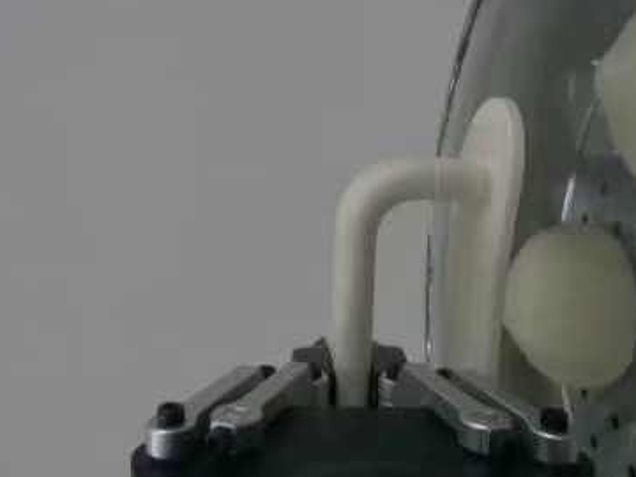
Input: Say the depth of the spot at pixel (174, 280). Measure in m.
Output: Roughly 0.537 m.
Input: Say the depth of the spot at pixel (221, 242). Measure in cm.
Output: Looks like 52.9 cm.
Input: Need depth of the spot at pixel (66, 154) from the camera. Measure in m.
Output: Estimated at 0.507 m.
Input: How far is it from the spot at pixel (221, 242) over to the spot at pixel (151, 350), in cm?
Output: It comes to 12.6 cm.
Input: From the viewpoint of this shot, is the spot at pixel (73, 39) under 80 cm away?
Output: yes
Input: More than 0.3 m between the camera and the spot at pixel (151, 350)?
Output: yes
